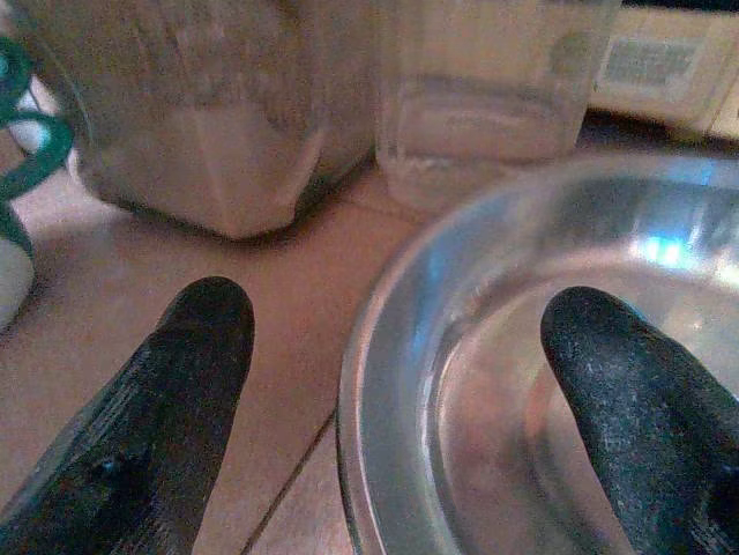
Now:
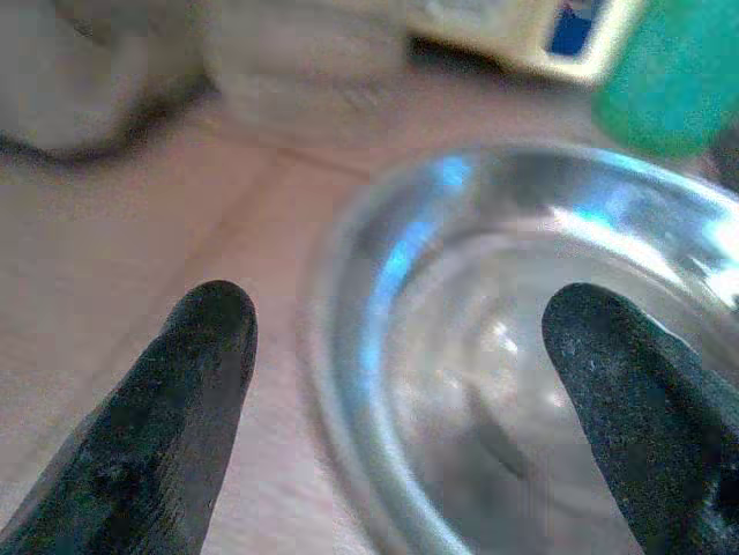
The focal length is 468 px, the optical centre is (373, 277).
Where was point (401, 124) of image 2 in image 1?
hidden
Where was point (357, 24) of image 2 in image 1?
[540, 101]
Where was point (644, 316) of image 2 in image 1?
on the gripper
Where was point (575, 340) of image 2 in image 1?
on the gripper
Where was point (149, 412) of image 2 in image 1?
on the gripper
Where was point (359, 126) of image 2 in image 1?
hidden
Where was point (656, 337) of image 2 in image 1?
on the gripper
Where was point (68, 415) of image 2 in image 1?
[274, 514]
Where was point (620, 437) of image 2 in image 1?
on the gripper
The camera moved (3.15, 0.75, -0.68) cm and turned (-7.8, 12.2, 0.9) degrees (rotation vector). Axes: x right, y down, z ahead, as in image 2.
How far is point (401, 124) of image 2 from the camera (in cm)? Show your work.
In image 1: hidden, so can't triangulate
Estimated depth ≈ 21.7 cm
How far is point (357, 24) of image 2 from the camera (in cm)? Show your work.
In image 1: (540, 101)
Lens distortion: small
Without the rotation = (540, 101) rotated by (7.8, -12.2, -0.9) degrees = (437, 33)
Shift in x = 437 - 357 = 80 px
Pixels from centre = 437 - 373 = 64 px
Depth = (focal length · move right - pixels from centre · move ahead) / shift = (468 · 3.15 - 64 · (-0.68)) / 80 = (1474.2 - (-43.52)) / 80 = 1517.72 / 80 = 19.0 cm
